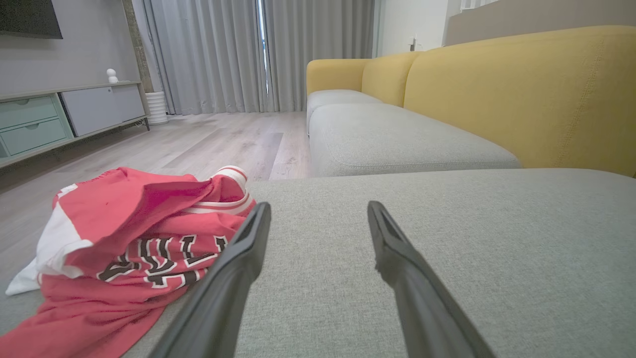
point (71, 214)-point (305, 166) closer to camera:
point (71, 214)
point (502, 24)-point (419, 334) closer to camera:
point (419, 334)
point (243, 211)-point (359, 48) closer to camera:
point (243, 211)
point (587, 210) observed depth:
32cm
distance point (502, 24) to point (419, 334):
165cm
